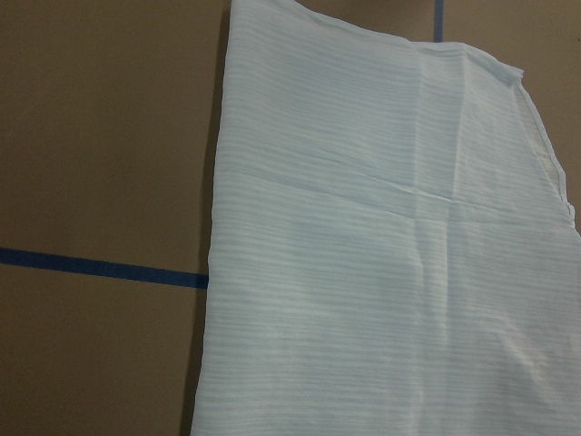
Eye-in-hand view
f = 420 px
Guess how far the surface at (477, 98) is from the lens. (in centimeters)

About 40.3 cm.

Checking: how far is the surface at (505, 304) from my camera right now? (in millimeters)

About 362 mm.

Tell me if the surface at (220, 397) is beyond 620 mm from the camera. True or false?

False.

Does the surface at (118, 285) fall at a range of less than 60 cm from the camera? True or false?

True.

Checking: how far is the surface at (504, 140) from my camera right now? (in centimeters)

About 40.3 cm.

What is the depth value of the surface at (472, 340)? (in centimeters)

About 34.3 cm.

